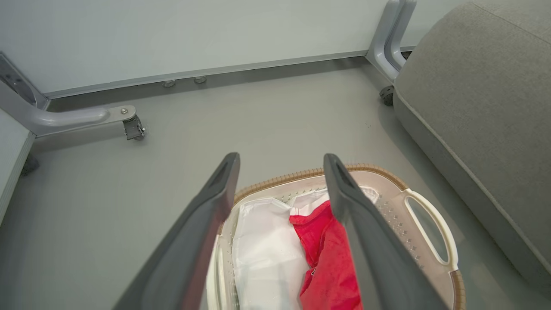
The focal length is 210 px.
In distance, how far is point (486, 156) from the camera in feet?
1.14

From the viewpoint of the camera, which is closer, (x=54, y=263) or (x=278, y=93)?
(x=54, y=263)

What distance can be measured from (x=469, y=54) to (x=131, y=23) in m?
0.65

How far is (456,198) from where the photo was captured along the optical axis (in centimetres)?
47.5

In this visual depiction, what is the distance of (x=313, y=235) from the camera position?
0.35 m

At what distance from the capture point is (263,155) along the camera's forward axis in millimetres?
511

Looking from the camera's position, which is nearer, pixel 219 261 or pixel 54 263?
pixel 219 261

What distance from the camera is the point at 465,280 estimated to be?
0.37 meters

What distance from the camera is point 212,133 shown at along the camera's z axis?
0.54 metres

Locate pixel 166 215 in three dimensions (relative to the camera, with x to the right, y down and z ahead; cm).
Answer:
(-21.7, 13.3, 41.4)

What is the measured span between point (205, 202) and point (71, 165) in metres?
0.59

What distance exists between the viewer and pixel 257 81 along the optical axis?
672 millimetres

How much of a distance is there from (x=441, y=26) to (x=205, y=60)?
529mm

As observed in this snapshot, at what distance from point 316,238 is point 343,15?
22.33 inches

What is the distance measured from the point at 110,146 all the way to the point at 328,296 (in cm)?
55.8

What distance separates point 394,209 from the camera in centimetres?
33.2

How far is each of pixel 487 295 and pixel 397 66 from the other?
2.035ft

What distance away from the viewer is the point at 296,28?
1.821ft

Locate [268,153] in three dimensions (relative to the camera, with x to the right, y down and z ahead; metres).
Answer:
(-0.018, 0.012, 0.515)

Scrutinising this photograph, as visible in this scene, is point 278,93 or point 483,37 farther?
point 278,93

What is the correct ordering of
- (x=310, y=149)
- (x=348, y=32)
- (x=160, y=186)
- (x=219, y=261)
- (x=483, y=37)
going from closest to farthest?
(x=219, y=261)
(x=483, y=37)
(x=160, y=186)
(x=310, y=149)
(x=348, y=32)

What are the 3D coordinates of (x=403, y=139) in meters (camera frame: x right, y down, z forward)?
(0.344, -0.023, 0.569)

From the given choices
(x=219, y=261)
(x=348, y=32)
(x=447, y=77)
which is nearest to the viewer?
(x=219, y=261)
